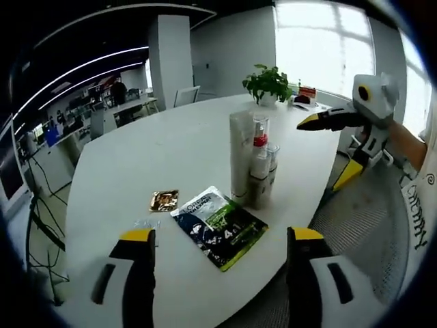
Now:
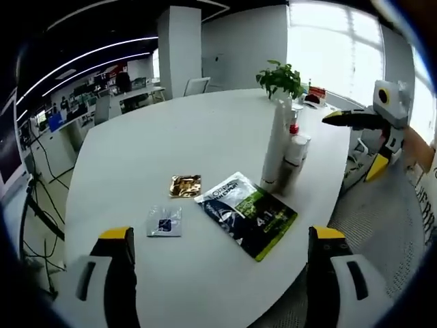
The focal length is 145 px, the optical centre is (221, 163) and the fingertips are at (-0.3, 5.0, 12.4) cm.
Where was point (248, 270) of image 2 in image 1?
[215, 280]
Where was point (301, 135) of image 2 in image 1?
[266, 148]
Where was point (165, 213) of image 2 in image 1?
[146, 226]
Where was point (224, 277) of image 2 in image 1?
[192, 284]
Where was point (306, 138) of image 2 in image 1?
[271, 150]
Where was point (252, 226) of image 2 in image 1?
[220, 238]
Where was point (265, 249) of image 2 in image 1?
[232, 260]
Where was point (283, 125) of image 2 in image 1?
[242, 140]
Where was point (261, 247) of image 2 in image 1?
[228, 258]
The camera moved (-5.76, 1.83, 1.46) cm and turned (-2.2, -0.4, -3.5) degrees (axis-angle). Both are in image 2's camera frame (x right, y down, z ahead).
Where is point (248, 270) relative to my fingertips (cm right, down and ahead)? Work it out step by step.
In image 1: (215, 280)
Lens distortion: too large to triangulate
Estimated depth ≈ 15.9 cm
Right of the camera ≈ 3.8 cm
Down from the camera ≈ 14.8 cm
From the fingertips = (right, down, depth) - fingertips = (3.8, 14.8, 15.9) - (-0.3, 5.0, 12.4) = (4.1, 9.8, 3.5) cm
Is that point where the fingertips would close? no
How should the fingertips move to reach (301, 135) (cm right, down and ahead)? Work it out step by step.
In image 1: (266, 148)
Lens distortion: too large to triangulate
Estimated depth ≈ 21.9 cm
Right of the camera ≈ 13.7 cm
Down from the camera ≈ -4.8 cm
From the fingertips = (right, down, depth) - fingertips = (13.7, -4.8, 21.9) - (-0.3, 5.0, 12.4) = (14.0, -9.8, 9.5) cm
Is that point where the fingertips would close? no
